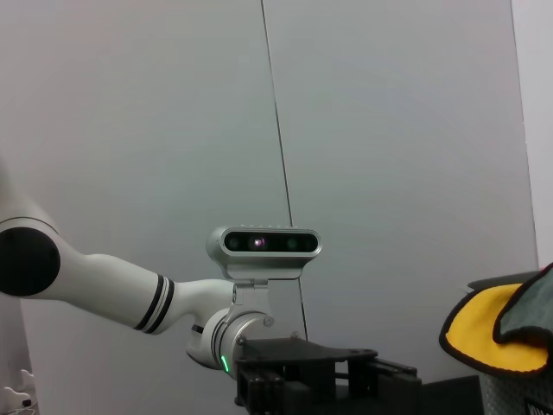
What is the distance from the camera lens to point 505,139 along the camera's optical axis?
84.8 centimetres

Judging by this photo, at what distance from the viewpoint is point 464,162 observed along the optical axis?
2.752 ft

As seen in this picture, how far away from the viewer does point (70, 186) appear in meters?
0.760

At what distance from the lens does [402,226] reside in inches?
32.51

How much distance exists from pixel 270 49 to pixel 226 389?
1.698 feet

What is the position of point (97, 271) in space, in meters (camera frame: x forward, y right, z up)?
(0.480, -0.169, -0.057)

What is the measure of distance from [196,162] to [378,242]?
12.10 inches

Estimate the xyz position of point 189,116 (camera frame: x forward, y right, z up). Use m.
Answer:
(0.782, -0.138, 0.139)

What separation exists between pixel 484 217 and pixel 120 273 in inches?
23.29

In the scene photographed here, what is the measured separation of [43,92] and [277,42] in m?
0.347

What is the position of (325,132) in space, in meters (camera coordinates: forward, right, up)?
(0.810, 0.067, 0.118)

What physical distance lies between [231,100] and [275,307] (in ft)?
1.053

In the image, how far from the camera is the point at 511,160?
2.786 ft

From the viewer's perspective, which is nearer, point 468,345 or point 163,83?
point 468,345

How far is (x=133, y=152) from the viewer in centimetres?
77.1

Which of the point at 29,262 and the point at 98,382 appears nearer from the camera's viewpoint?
the point at 29,262

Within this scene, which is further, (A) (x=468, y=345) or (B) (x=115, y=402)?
(B) (x=115, y=402)

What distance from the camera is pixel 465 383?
0.786m

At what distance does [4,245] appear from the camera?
43.6 centimetres

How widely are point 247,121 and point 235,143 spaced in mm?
38

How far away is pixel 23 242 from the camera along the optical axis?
441mm
